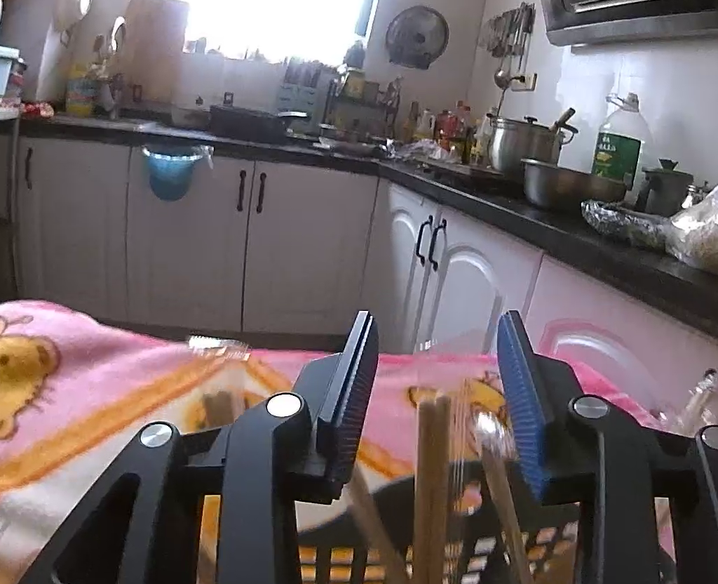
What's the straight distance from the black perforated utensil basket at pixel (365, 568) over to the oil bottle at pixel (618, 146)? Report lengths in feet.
It comes to 3.6 ft.
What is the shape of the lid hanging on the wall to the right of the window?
Round
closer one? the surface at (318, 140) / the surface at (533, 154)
Looks like the surface at (533, 154).
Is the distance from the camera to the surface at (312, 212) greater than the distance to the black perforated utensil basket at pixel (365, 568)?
Yes.
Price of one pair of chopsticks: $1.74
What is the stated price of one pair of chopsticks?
$1.74
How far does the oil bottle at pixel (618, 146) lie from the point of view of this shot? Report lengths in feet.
About 3.0 ft from the camera.
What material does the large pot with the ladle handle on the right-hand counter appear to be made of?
Shiny metal, likely stainless steel
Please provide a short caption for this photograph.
A two-fingered gripper reaches over a basket of utensils in a kitchen with white cabinets.
